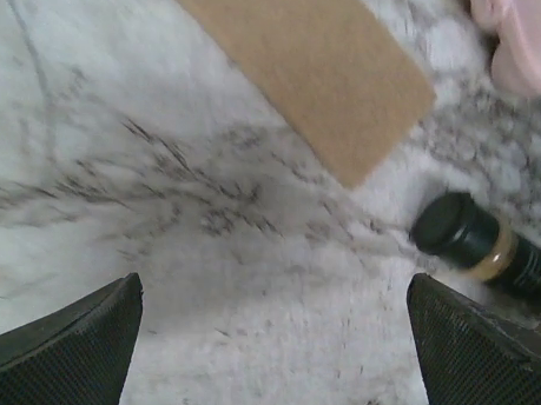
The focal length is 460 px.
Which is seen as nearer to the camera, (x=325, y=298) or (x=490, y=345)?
(x=490, y=345)

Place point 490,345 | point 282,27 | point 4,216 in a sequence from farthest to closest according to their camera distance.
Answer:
point 282,27, point 4,216, point 490,345

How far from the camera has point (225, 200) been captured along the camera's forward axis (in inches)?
9.26

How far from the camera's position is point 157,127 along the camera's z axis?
233 mm

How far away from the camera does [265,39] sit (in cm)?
26.3

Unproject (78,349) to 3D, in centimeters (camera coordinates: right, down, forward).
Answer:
(-4.4, 3.3, 10.3)

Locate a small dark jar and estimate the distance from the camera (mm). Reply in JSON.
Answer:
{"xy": [492, 250], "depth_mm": 243}

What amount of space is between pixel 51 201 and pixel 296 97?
5.38 inches

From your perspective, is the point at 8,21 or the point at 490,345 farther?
the point at 8,21

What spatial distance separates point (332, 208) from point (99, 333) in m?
0.163

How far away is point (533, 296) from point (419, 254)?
0.068m

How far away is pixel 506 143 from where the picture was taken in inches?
12.54

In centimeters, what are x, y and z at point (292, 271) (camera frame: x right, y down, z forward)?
(1.2, 3.6, 23.7)

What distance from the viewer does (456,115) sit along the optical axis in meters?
0.308

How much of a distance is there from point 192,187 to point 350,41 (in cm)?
13.5

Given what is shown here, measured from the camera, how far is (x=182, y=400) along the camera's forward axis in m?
0.202

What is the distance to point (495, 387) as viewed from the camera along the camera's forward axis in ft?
0.277

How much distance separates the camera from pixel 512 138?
32.2cm
